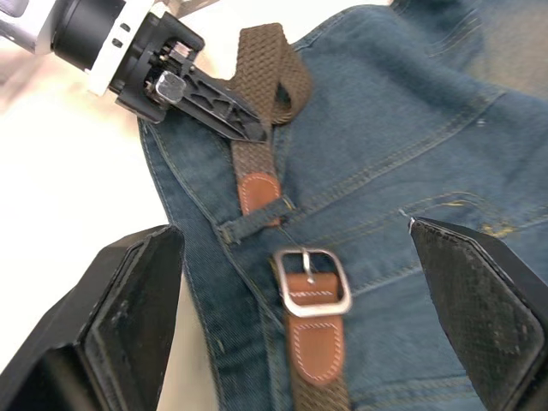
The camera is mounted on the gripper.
In terms of distance to the camera, between the braided belt located at [271, 120] and the buckle located at [310, 282] the larger belongs to the braided belt.
distance from point [485, 115] to point [333, 383] is roughly 217 mm
Of point [125, 141] and point [210, 90], the more distant from the viewpoint is point [125, 141].
The depth of point [485, 115] minus the depth of point [333, 383] comes out to 75 mm.
Looking through the camera, point [406, 93] is about 267 mm away.
Between point [264, 37] and point [269, 360], the more distant from the lens is point [264, 37].
